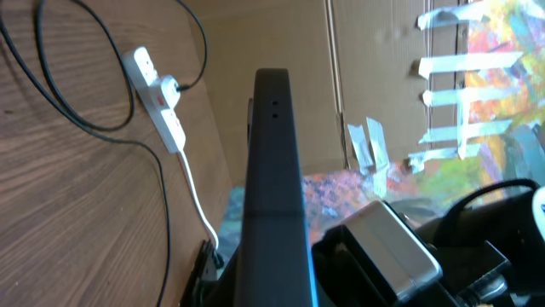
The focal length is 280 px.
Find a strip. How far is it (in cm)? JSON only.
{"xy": [496, 60], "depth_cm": 92.1}
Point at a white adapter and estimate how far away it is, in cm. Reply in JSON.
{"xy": [156, 89], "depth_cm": 47.4}
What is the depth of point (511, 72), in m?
0.94
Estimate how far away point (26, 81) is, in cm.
27.8
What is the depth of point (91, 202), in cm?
33.6
